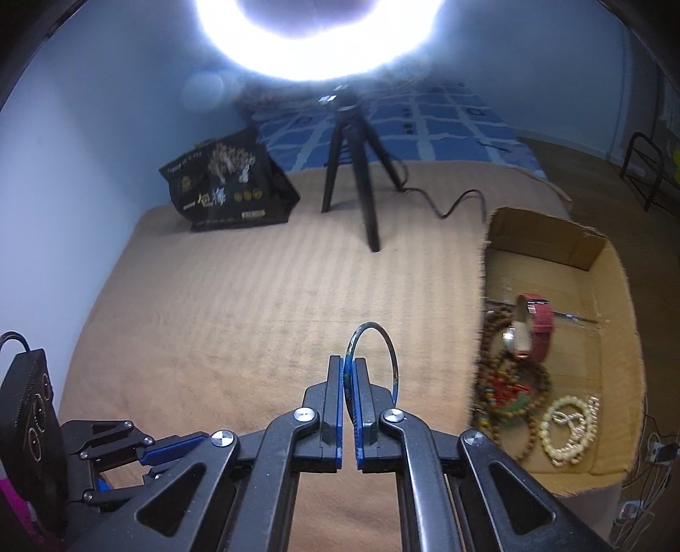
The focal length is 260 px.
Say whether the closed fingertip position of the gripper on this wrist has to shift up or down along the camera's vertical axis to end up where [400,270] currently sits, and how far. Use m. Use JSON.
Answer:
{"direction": "up", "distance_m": 0.066}

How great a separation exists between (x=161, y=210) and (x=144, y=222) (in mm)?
64

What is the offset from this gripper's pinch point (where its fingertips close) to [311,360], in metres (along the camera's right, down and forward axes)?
(-0.032, 0.029, 0.128)

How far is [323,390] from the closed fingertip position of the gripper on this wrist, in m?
0.03

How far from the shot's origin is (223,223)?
426 mm

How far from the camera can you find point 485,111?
0.61m

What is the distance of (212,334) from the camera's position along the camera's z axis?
0.996 ft

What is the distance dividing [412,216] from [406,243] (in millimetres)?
54

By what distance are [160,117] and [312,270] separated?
2.584 feet

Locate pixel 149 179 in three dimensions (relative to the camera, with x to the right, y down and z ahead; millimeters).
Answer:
(-579, -349, 571)

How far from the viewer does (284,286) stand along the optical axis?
322 millimetres

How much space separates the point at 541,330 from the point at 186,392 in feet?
1.21

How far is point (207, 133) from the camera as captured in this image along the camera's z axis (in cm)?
75.3

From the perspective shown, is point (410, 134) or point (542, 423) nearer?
point (542, 423)

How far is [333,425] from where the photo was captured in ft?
0.25

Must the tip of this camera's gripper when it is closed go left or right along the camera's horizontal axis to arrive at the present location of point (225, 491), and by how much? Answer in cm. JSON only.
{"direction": "left", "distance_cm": 3.2}

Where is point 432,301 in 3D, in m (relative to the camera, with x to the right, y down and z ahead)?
(0.095, 0.007, 0.266)

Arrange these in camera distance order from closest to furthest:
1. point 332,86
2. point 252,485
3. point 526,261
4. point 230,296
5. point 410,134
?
1. point 252,485
2. point 332,86
3. point 526,261
4. point 230,296
5. point 410,134

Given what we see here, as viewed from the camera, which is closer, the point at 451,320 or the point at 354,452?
the point at 354,452

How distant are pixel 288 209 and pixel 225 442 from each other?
387mm

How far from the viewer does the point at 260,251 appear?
14.67 inches

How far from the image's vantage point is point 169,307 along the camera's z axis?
1.160ft

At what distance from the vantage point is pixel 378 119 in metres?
0.64

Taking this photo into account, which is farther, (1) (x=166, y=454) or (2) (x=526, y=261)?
(2) (x=526, y=261)

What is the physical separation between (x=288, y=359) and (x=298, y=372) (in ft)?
0.06

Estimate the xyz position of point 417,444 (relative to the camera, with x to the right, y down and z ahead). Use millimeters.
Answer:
(22, 43, 65)

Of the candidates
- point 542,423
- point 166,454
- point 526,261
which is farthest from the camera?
point 526,261
